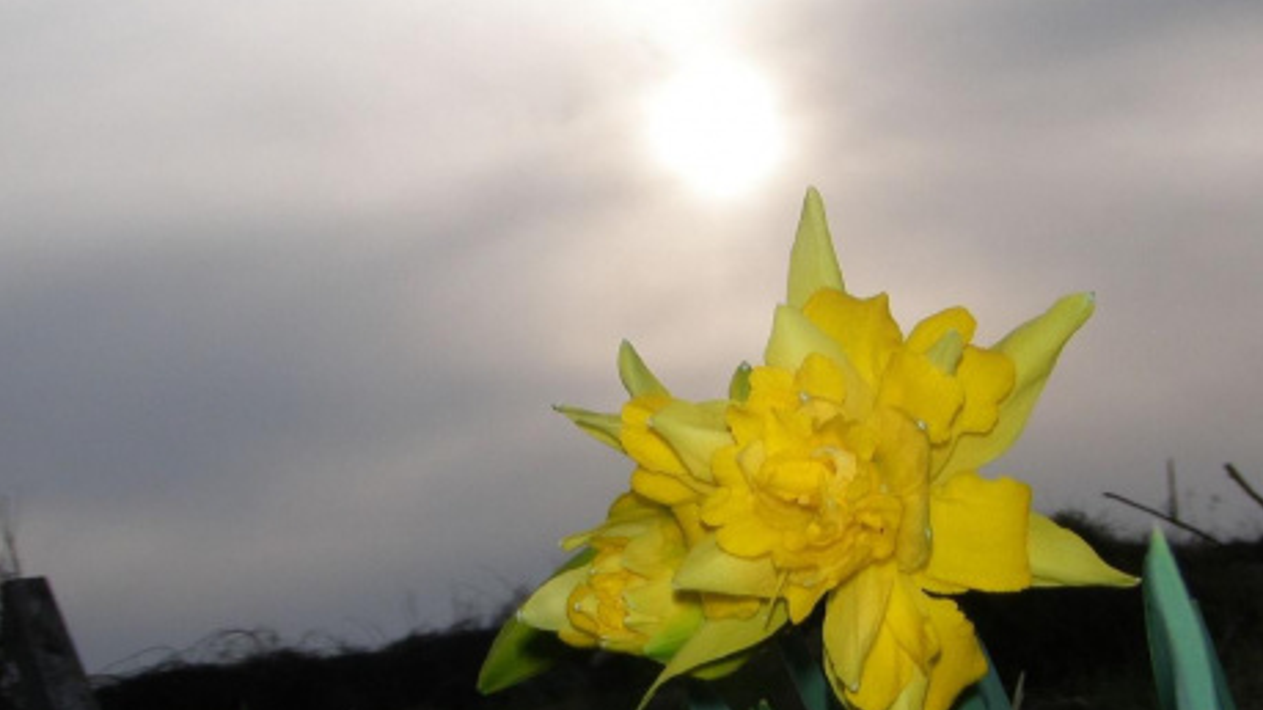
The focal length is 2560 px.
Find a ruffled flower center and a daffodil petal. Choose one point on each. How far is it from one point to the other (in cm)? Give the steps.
Ruffled flower center: at (818, 482), depth ≈ 40.5 cm
Daffodil petal: at (1027, 381), depth ≈ 42.9 cm
Difference across the image ≈ 4.0 cm
Depth difference = 42.9 - 40.5 = 2.4 cm
Straight-line distance = √(difference across the image² + depth difference²) = √(4.0² + 2.4²) = 4.7 cm
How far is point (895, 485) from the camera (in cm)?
40.9
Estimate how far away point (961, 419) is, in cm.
41.6
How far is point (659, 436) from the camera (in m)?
0.424
